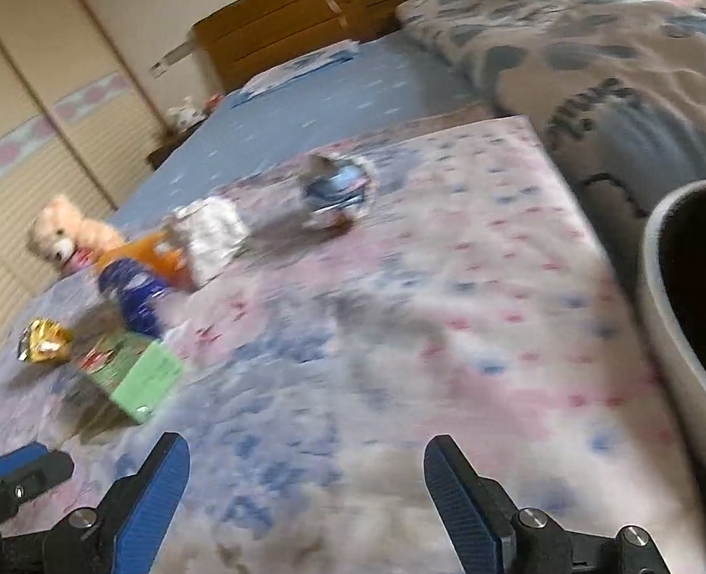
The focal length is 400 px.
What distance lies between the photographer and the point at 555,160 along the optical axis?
1.245ft

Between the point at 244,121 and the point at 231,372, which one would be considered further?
the point at 244,121

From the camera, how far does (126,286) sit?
0.838ft

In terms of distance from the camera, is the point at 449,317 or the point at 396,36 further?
the point at 396,36

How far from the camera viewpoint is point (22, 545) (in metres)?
0.048

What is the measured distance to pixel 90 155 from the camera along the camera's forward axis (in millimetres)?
1773

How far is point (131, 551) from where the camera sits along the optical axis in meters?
0.058

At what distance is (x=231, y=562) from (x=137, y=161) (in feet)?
8.427

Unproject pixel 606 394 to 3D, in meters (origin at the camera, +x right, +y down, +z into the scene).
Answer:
(0.103, 0.039, 0.131)

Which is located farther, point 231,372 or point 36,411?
point 36,411

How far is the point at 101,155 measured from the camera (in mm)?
1849

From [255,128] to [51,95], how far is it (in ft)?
4.768

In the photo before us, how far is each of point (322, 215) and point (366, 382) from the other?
0.138 metres

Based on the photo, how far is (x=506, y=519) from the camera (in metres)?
0.070

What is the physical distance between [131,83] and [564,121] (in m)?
2.772

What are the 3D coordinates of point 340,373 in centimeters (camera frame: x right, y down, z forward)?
(-0.6, 4.3, 19.4)

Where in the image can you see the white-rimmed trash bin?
(679, 344)

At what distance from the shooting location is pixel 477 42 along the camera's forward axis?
708mm
